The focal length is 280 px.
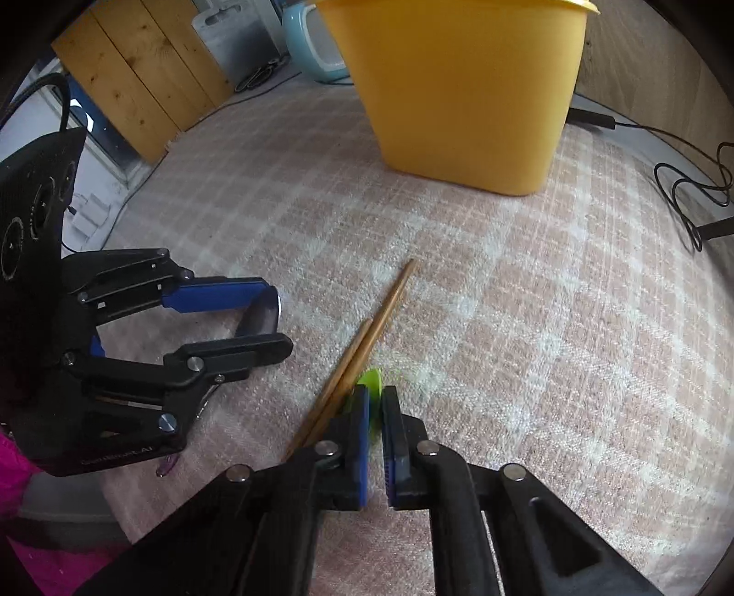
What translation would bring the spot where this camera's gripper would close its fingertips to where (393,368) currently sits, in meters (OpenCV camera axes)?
(0.010, -0.013, 0.004)

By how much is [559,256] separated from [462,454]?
11.9 centimetres

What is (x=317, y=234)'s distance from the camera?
175 mm

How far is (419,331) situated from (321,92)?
0.340 meters

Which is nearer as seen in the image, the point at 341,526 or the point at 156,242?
the point at 341,526

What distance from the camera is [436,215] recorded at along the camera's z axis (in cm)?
16.0

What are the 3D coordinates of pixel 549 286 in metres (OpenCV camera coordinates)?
(0.096, -0.017, 0.128)

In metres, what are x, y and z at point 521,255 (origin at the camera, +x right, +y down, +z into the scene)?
(0.085, -0.035, 0.138)

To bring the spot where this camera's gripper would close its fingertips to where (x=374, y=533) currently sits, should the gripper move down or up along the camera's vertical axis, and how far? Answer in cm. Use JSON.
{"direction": "down", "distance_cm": 6.5}

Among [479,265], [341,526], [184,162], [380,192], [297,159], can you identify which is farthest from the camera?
[184,162]

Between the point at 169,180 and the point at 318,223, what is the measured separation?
304 mm

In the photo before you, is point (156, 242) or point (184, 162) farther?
point (184, 162)

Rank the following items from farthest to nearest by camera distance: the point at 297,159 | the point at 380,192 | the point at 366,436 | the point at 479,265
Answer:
the point at 297,159
the point at 380,192
the point at 479,265
the point at 366,436

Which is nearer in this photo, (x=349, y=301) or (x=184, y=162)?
(x=349, y=301)

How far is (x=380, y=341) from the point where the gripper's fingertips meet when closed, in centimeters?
2.7

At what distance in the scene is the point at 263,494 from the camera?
6.0 centimetres

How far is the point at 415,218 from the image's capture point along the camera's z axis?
162 mm

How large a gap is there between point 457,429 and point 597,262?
128 mm

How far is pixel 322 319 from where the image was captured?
0.497ft

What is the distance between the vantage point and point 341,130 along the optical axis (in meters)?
0.220

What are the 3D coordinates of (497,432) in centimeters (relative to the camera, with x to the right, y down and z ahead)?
(5.7, 5.1, 11.1)

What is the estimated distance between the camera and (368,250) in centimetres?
16.1

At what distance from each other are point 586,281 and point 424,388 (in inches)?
4.34

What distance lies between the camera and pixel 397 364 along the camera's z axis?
0.133 metres

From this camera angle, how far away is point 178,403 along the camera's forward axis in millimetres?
84

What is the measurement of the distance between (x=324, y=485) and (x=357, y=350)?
7.8 centimetres

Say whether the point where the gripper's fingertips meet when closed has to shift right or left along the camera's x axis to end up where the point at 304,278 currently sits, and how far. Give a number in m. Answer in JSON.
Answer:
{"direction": "left", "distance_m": 0.040}
